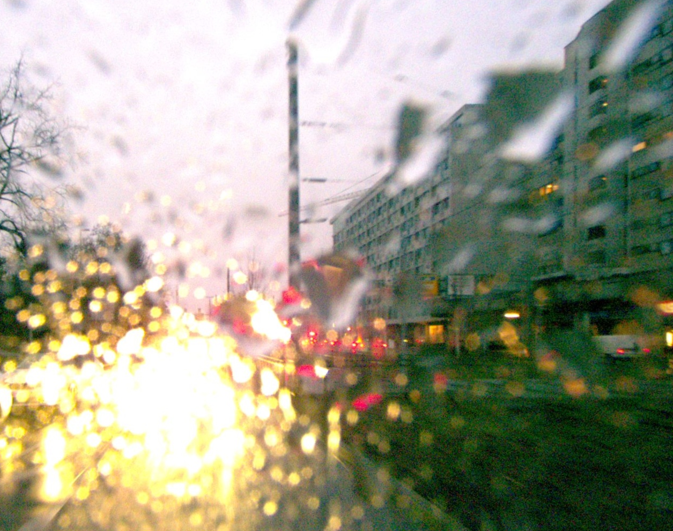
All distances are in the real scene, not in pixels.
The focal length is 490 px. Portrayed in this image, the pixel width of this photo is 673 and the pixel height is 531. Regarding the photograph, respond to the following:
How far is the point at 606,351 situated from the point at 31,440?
1519 inches

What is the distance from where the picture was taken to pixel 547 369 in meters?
27.3

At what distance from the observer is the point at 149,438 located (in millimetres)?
5755

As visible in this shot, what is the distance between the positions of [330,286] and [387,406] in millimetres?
45311

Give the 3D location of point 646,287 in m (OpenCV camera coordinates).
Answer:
(22.29, 2.17, 45.01)

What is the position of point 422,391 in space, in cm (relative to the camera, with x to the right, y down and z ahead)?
(237, 376, 1523)

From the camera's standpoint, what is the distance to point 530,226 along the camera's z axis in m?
78.9

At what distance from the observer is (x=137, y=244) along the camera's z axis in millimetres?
49931

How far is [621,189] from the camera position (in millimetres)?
66301

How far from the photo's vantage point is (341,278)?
47.0 meters

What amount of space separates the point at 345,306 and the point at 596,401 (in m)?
38.8

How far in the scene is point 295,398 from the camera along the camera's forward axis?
38.7ft

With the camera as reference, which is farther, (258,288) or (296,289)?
(258,288)

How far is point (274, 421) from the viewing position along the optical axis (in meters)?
9.51

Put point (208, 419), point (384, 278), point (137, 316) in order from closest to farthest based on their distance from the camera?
point (208, 419)
point (384, 278)
point (137, 316)

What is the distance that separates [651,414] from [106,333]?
38.6 meters

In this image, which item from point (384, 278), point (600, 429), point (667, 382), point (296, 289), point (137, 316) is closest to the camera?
point (600, 429)

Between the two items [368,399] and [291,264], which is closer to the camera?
[368,399]

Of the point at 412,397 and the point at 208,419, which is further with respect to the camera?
the point at 208,419

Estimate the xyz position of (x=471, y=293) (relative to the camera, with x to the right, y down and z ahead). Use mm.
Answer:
(11098, 2753, 48307)

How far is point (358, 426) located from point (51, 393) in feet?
21.3

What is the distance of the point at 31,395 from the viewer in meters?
9.02

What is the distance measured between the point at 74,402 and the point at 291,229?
7.10 meters
